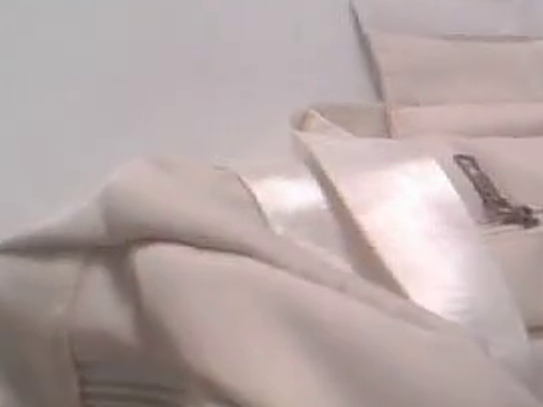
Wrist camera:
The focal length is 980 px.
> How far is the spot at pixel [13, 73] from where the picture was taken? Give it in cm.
Approximately 35.6 centimeters
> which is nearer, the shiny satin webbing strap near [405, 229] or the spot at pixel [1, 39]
The shiny satin webbing strap near [405, 229]
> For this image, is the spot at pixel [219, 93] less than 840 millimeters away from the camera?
Yes
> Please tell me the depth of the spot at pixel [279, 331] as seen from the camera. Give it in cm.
Approximately 19.9 centimeters
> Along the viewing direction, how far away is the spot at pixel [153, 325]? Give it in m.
Approximately 0.226 meters
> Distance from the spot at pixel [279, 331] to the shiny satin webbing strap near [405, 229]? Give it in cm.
Approximately 7.8 centimeters
